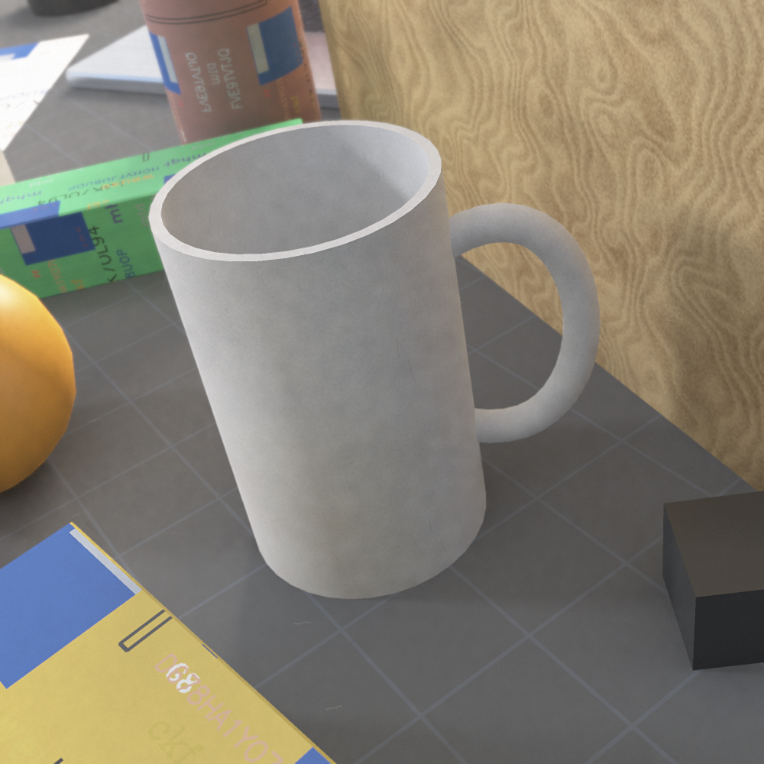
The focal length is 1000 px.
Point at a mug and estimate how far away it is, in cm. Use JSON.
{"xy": [353, 344], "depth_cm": 23.3}
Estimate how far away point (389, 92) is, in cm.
42.6
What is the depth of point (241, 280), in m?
0.222
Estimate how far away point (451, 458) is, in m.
0.270
